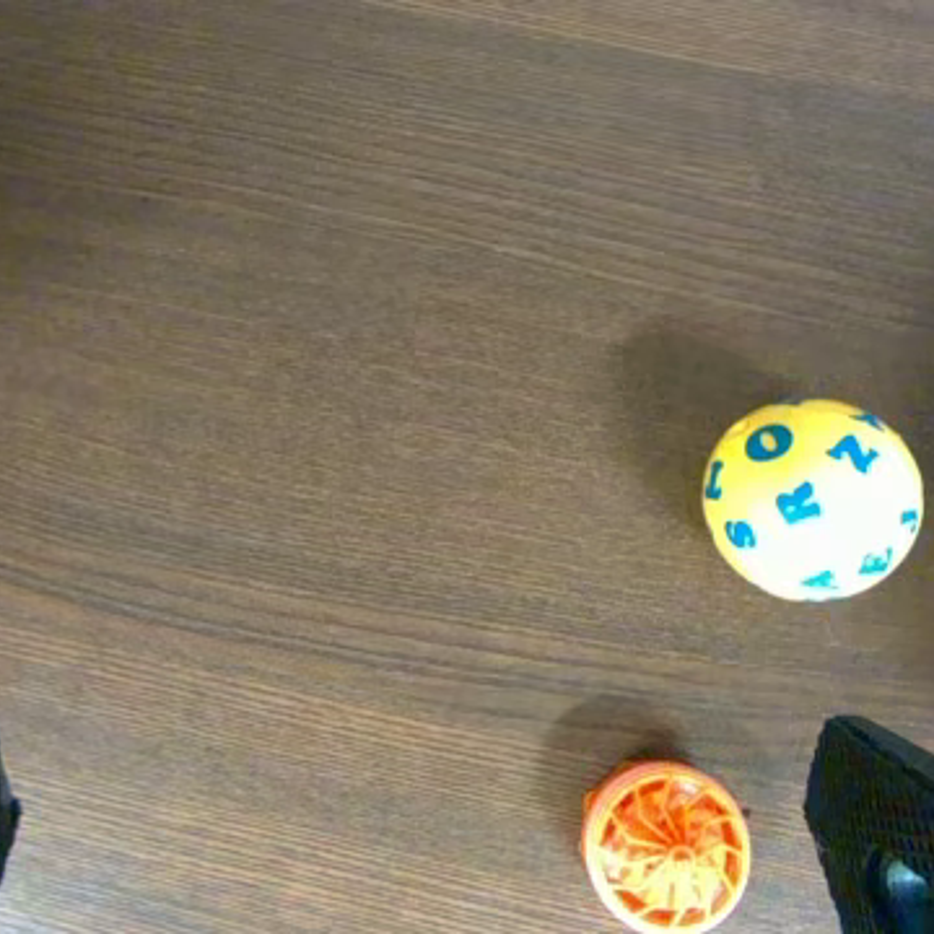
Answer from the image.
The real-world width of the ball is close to 0.063 meters.
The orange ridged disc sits 0.265 meters from the camera.
